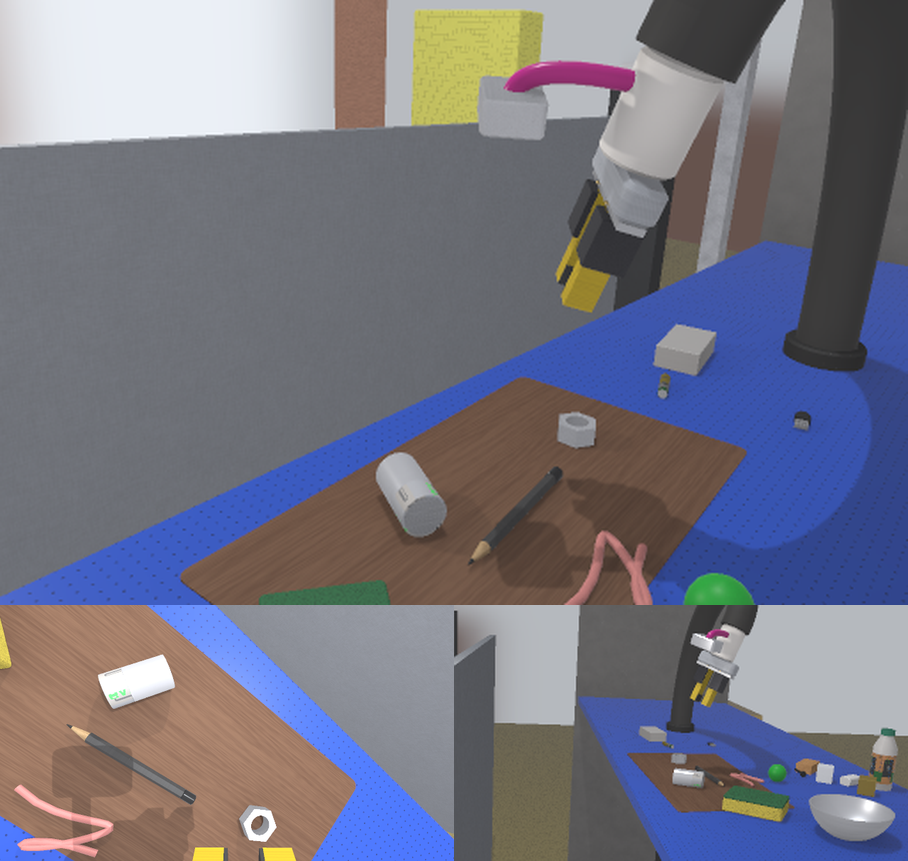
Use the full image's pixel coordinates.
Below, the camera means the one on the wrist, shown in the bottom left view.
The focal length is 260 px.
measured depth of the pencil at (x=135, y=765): 25.1 centimeters.
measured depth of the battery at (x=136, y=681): 23.2 centimeters.
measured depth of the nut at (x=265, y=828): 28.2 centimeters.
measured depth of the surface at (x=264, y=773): 29.3 centimeters.
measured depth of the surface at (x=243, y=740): 28.8 centimeters.
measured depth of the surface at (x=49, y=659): 24.6 centimeters.
